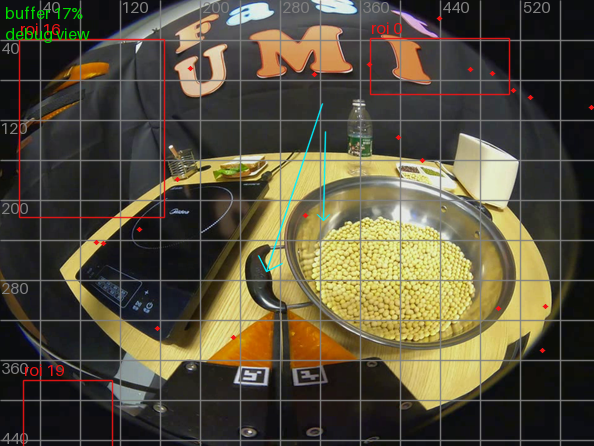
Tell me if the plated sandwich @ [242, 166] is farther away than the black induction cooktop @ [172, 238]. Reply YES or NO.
YES
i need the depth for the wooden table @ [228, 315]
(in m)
About 0.187 meters
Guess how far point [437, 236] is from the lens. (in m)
About 0.240 meters
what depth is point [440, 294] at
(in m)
About 0.169 meters
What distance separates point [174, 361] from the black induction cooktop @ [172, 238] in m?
About 0.180 meters
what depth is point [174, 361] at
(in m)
About 0.128 meters
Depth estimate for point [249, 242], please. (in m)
About 0.288 meters
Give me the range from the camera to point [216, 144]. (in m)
About 0.744 meters
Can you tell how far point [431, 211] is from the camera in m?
About 0.260 meters
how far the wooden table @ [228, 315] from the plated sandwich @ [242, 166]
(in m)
About 0.391 meters
